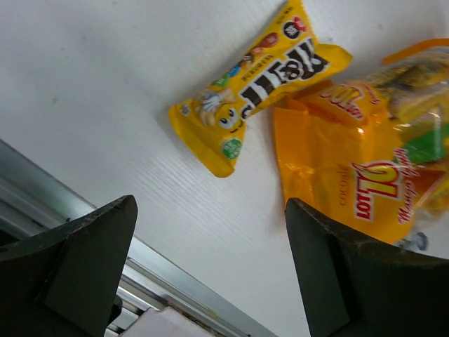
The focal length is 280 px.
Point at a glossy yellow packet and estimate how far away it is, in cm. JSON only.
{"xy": [285, 61], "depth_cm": 17.8}
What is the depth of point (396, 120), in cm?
17.8
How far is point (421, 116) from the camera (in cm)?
17.5
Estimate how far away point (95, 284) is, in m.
0.103
